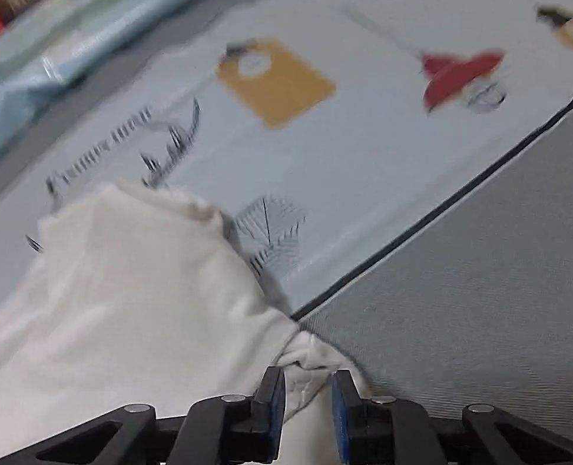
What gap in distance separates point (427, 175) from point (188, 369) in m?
0.170

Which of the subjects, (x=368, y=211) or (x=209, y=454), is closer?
(x=209, y=454)

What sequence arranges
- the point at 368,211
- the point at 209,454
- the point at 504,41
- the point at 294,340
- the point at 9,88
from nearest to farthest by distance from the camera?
the point at 209,454, the point at 294,340, the point at 368,211, the point at 504,41, the point at 9,88

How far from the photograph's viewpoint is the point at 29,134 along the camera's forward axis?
45.0cm

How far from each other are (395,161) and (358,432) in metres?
0.199

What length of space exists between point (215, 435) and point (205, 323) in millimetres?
129

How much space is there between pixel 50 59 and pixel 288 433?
530 millimetres

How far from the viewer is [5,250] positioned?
0.355 metres

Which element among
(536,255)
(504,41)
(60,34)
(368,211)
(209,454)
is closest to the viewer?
(209,454)

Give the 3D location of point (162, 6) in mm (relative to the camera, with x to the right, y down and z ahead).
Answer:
(-151, -275, 471)

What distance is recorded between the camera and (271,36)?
378 mm

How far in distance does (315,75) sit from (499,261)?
7.88 inches

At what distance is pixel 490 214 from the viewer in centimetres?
22.2

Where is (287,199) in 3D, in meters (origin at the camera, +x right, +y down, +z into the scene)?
(0.001, -0.020, 0.271)

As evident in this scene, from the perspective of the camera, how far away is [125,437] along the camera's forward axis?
0.241 ft

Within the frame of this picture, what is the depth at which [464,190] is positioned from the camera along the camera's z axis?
23.5cm

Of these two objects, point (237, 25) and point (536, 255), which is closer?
point (536, 255)

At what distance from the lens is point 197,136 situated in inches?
13.06

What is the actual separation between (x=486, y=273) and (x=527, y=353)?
47 mm

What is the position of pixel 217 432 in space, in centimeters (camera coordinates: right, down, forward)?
(-1.4, 3.8, 7.9)

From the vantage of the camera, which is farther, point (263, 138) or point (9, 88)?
point (9, 88)

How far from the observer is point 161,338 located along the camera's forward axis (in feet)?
0.695

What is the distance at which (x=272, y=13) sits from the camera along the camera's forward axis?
1.313ft
